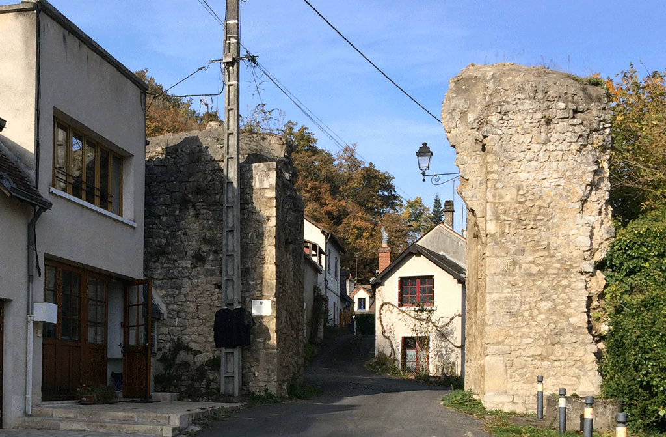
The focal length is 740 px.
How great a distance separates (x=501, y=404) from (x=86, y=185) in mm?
8373

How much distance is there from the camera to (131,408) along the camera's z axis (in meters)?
12.0

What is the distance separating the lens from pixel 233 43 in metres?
16.3

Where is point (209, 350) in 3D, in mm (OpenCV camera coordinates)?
(-2629, 2801, 15625)

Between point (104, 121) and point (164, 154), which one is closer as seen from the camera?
point (104, 121)

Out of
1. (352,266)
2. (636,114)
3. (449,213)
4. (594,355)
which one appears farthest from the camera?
(352,266)

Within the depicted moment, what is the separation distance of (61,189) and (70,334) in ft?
8.34

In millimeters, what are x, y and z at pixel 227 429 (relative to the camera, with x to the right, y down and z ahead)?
(-1588, 3166, 11062)

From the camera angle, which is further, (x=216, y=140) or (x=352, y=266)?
(x=352, y=266)

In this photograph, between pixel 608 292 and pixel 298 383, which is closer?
pixel 608 292

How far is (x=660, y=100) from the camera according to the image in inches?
595

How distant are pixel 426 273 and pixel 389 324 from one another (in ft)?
9.47

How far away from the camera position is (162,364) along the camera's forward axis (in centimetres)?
1580

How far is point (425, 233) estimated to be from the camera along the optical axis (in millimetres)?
37344

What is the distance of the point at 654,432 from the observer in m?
11.6

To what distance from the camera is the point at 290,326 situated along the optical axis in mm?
17016

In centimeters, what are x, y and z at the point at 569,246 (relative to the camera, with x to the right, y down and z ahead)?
(420, 50, 1309)

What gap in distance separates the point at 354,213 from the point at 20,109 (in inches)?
1634

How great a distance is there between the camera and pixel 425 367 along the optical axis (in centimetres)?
3162

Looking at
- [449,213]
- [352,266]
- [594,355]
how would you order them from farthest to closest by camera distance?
[352,266] > [449,213] > [594,355]

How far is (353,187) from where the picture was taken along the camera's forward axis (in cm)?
5331

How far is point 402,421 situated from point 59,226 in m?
6.45

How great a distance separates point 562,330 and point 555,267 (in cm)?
111
